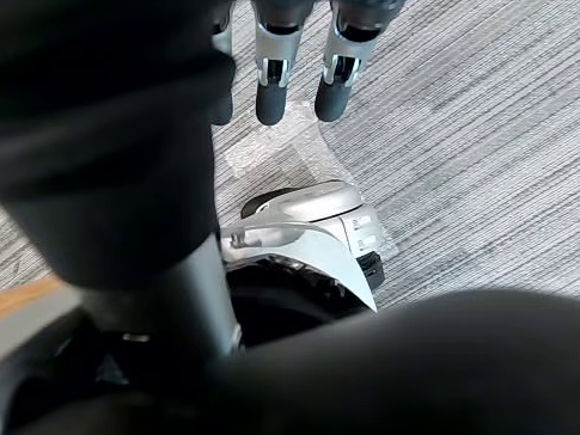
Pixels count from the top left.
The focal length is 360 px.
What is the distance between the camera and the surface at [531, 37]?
56.2 cm from the camera.

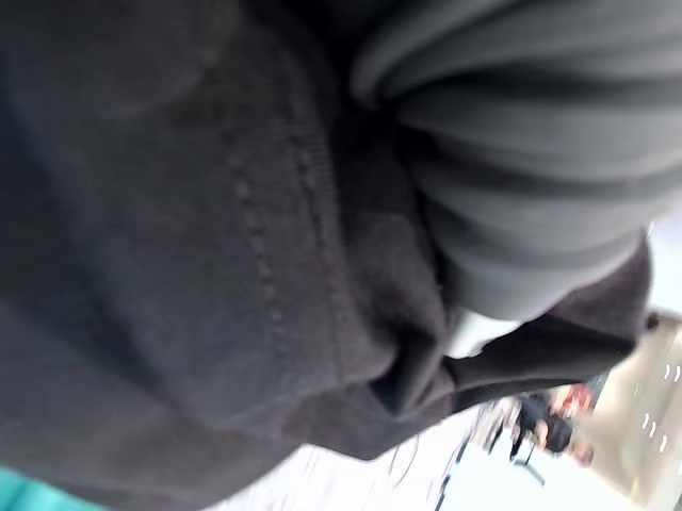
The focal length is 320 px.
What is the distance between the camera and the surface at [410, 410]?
9.3 cm from the camera.

